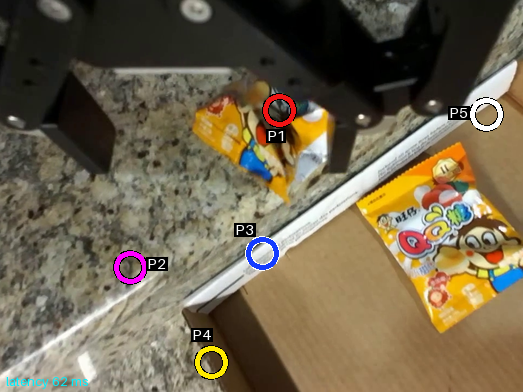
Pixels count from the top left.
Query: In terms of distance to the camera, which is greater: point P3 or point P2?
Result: point P3
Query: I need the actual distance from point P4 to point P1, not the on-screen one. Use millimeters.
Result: 183
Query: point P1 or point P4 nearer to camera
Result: point P1
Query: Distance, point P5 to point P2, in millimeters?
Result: 304
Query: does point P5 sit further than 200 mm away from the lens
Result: yes
